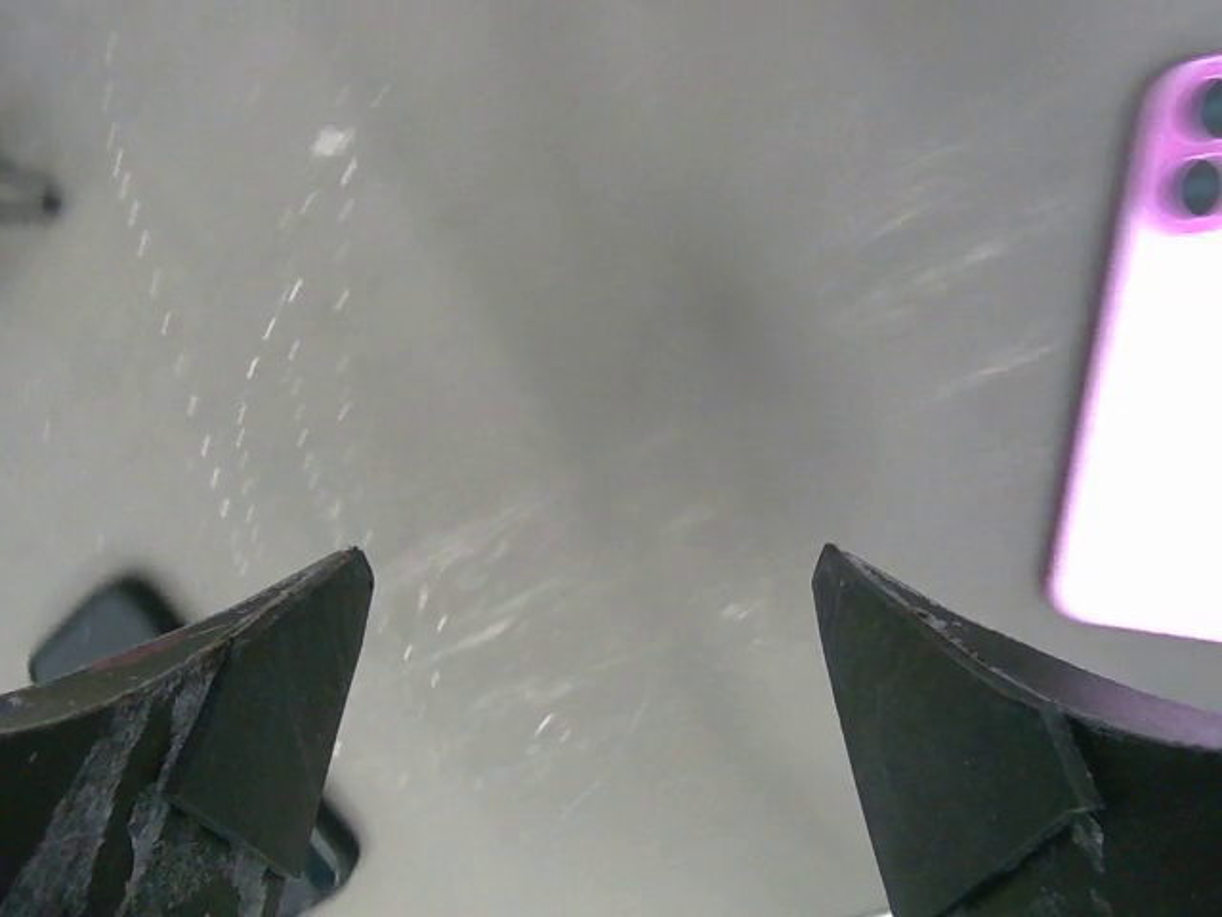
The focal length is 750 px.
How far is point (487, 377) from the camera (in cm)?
24.2
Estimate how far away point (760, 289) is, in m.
0.217
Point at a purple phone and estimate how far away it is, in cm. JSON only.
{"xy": [1142, 486], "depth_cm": 19.9}
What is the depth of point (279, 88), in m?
0.238
